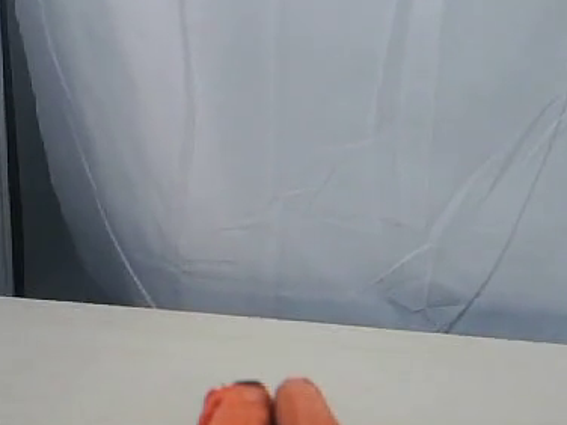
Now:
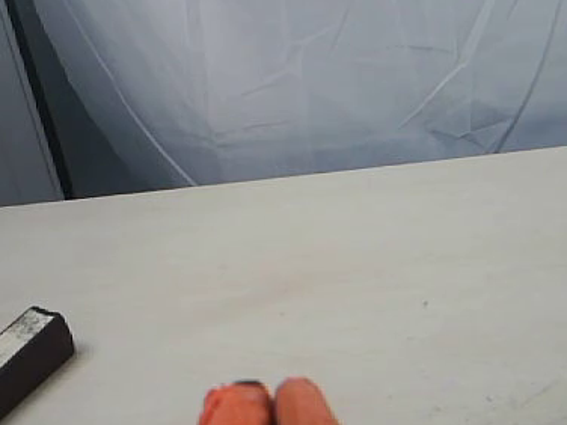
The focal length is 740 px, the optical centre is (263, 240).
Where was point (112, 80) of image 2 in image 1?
[95, 192]
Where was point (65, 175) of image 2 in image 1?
[20, 273]
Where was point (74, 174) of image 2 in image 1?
[29, 273]
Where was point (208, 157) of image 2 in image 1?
[173, 282]
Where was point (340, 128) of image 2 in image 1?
[304, 280]
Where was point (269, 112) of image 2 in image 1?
[240, 252]
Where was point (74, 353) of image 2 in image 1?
out of view
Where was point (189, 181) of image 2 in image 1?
[149, 302]
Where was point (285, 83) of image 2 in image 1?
[261, 229]
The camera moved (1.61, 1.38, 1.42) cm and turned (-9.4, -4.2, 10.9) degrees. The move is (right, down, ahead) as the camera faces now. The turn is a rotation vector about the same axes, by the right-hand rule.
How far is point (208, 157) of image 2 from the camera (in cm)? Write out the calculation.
Match in image 1: (173, 282)
Lens distortion: small
Without the rotation = (173, 282) rotated by (9.4, 4.2, -10.9) degrees = (225, 172)
Disparity in x = 225 - 208 = 17 px
Pixels from centre = 225 - 263 = -38 px
Depth = (focal length · move right - pixels from centre · move ahead) / disparity = (740 · 1.61 - (-38) · 1.42) / 17 = (1191.4 - (-53.96)) / 17 = 1245.36 / 17 = 73.3 cm
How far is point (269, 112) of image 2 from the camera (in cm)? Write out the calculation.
Match in image 1: (240, 252)
Lens distortion: small
Without the rotation = (240, 252) rotated by (9.4, 4.2, -10.9) degrees = (285, 129)
Disparity in y = 129 - 112 = 17 px
Pixels from centre = 129 - 240 = -111 px
Depth = (focal length · move down - pixels from centre · move ahead) / disparity = (740 · 1.38 - (-111) · 1.42) / 17 = (1021.2 - (-157.62)) / 17 = 1178.82 / 17 = 69.3 cm
